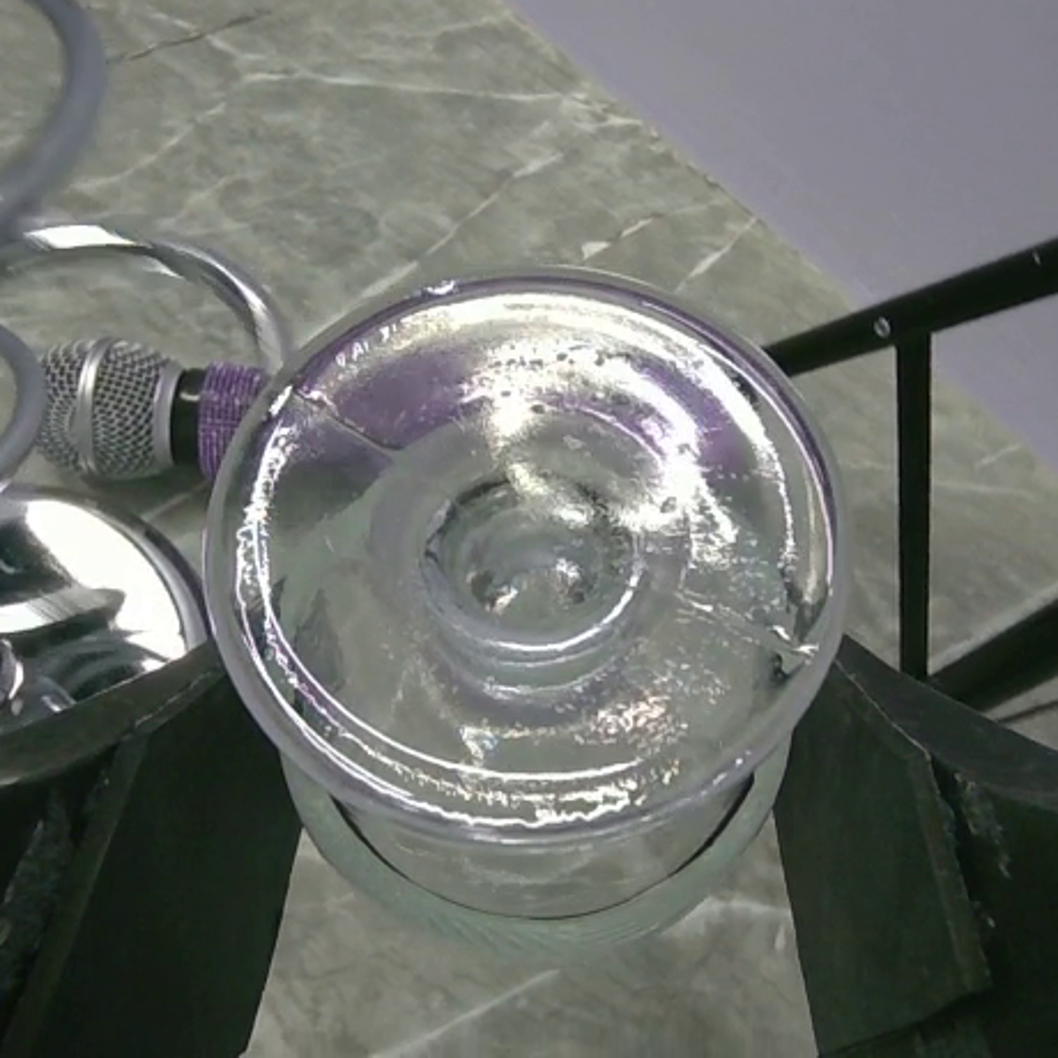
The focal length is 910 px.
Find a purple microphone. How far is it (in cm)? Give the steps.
Location: (129, 415)
Opposite edges: (131, 480), (158, 353)
Apparent size = √((158 − 131)² + (480 − 353)²) = 130 px
Real size ≈ 4.5 cm
Distance = focal length × real size ÷ apparent size = 910 × 4.5 ÷ 130 = 31.5 cm
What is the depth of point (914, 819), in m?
0.079
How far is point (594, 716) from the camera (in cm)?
9.5
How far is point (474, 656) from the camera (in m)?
0.097
